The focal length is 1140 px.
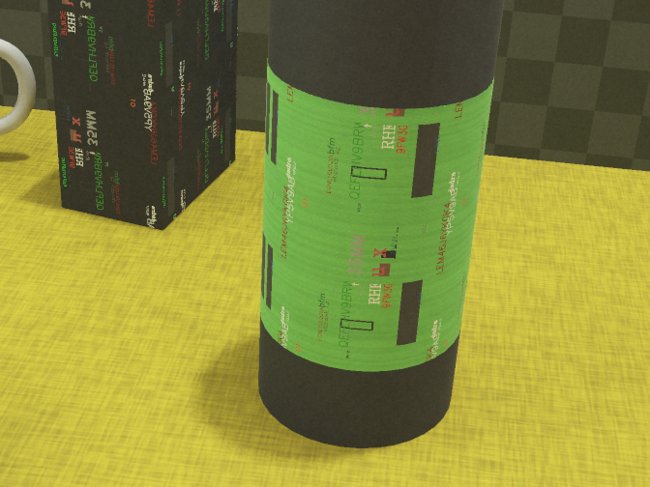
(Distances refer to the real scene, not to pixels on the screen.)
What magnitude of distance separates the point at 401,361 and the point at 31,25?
76.8cm

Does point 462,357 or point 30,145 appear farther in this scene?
point 30,145

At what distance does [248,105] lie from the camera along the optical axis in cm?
112.7

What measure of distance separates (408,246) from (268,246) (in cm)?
6.2

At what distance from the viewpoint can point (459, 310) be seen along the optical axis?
48.0 centimetres

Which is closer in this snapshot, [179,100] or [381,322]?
[381,322]

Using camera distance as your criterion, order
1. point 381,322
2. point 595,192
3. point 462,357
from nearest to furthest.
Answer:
point 381,322, point 462,357, point 595,192

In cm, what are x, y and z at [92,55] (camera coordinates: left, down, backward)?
(12.1, -9.8, -59.9)

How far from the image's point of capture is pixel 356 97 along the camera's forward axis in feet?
1.331

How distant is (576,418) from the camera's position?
1.666ft

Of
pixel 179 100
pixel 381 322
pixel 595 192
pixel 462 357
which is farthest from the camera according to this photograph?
pixel 595 192

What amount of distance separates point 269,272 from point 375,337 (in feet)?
0.172

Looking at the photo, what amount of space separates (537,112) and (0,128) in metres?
0.571

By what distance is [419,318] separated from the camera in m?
0.456

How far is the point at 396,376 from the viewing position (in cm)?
46.7

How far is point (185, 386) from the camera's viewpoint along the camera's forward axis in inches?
20.22

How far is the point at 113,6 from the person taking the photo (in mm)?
581

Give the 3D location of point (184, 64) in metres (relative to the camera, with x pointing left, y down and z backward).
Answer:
(0.075, -0.096, -0.615)

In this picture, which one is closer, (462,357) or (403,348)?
(403,348)

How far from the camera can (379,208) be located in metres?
0.426

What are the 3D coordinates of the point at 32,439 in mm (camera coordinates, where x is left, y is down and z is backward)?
(121, 81, -478)

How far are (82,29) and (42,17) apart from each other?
0.547 m

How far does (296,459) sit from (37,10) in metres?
0.753
